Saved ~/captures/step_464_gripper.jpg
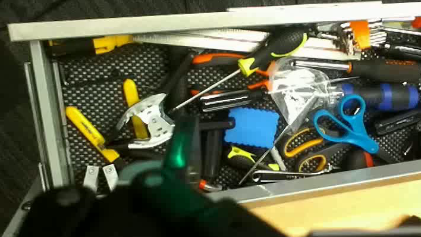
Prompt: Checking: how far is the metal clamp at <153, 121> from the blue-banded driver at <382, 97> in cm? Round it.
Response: 36 cm

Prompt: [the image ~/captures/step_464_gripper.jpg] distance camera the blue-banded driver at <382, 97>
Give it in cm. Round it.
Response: 66 cm

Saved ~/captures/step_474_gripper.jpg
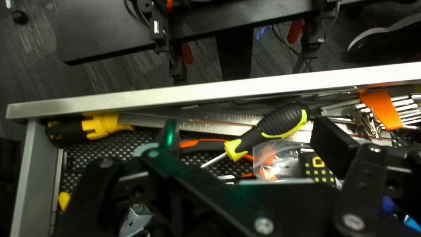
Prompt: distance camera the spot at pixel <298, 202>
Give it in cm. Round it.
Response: 8 cm

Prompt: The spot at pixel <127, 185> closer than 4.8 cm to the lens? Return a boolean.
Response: false

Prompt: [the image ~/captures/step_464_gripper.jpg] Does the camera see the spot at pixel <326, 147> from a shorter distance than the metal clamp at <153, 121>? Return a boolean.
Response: false

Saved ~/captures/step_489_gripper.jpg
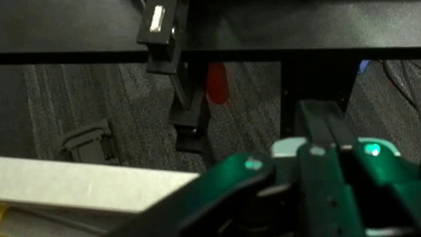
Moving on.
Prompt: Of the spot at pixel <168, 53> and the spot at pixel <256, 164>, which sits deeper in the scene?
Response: the spot at pixel <168, 53>

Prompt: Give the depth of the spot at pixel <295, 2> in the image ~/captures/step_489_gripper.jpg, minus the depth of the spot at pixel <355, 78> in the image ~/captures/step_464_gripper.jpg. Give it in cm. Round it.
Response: -27 cm

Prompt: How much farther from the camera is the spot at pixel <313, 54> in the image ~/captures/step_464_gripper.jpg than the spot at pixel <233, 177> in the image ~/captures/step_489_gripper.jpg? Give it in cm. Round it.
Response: 51 cm

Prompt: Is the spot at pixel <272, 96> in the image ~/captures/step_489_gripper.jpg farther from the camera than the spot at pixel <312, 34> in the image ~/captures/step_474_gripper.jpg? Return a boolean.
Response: true

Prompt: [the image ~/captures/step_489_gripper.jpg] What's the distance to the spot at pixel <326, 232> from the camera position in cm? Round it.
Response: 8 cm

